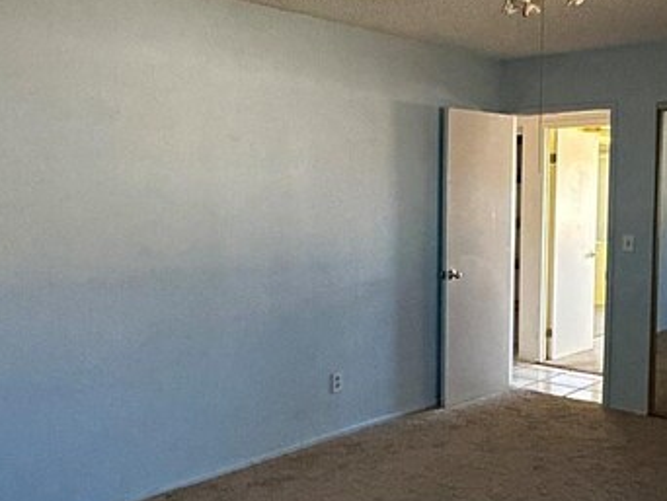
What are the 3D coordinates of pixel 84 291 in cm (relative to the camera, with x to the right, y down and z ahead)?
(-104, 17, 330)

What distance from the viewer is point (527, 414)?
4.96 meters

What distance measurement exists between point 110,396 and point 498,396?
2881 millimetres

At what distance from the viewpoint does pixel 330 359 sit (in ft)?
14.5

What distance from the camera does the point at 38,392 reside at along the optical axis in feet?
10.5

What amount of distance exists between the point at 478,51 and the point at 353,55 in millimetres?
1184

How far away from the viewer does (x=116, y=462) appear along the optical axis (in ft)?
11.4

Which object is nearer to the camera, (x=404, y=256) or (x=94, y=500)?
(x=94, y=500)

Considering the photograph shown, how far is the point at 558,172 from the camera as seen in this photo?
6.35 m

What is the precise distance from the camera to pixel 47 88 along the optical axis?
3.14 metres

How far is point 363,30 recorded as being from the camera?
14.7 feet

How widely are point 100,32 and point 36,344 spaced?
131cm

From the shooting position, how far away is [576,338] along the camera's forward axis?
6730 millimetres

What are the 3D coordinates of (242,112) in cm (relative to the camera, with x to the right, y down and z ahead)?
(-44, -68, 384)

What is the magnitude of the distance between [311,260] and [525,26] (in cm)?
183

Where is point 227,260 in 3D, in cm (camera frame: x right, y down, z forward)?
(-52, 5, 383)

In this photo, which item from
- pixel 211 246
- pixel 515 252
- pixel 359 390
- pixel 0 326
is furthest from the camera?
pixel 515 252

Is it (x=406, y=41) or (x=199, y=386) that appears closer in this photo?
(x=199, y=386)

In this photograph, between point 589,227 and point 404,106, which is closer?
point 404,106

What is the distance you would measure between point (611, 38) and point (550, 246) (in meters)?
2.11

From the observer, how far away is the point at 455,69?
513 cm

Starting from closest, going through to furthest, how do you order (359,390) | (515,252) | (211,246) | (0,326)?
(0,326)
(211,246)
(359,390)
(515,252)

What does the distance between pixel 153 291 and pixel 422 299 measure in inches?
78.2
